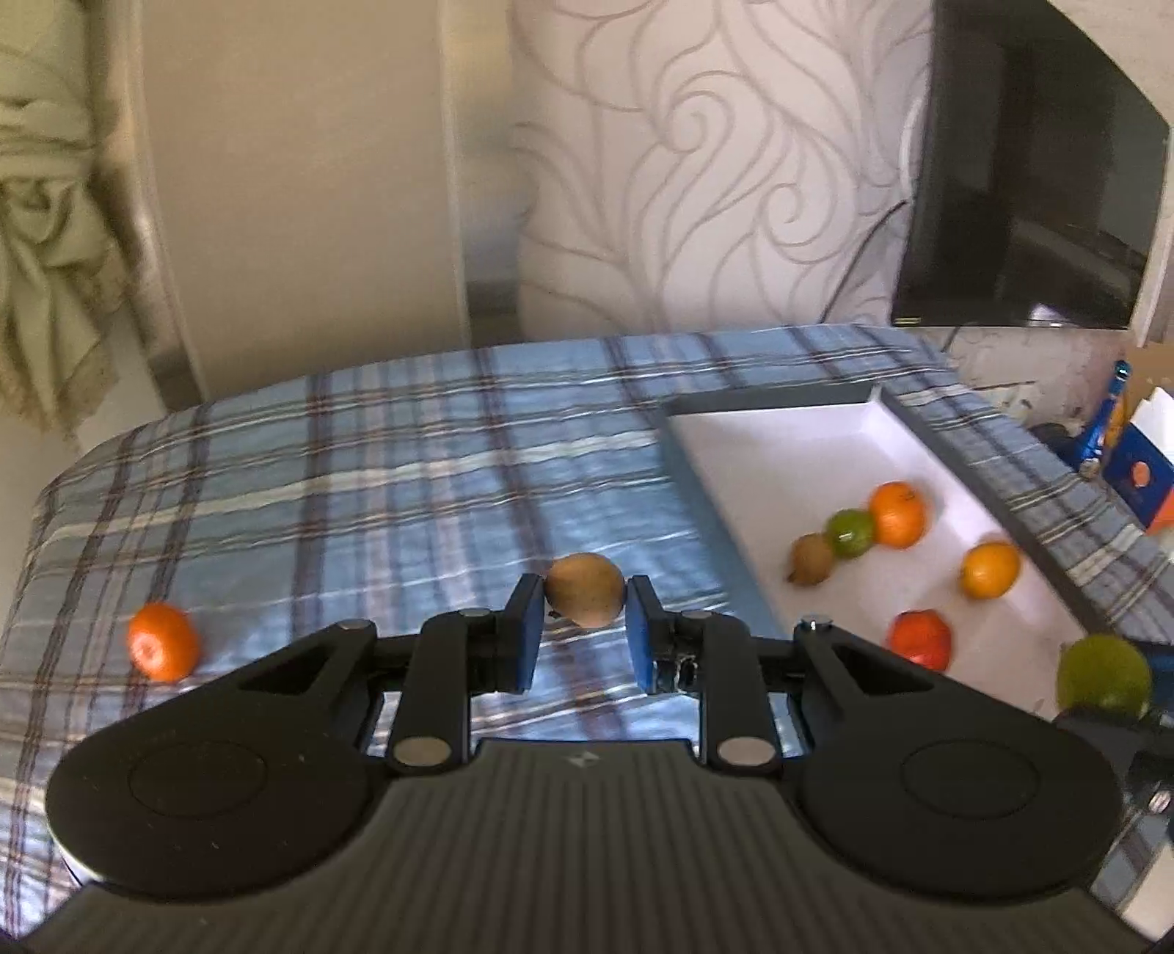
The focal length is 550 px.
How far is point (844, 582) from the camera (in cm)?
25.4
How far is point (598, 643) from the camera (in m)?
0.24
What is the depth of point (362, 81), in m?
0.34
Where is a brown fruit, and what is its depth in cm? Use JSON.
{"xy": [585, 584], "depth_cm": 14.3}
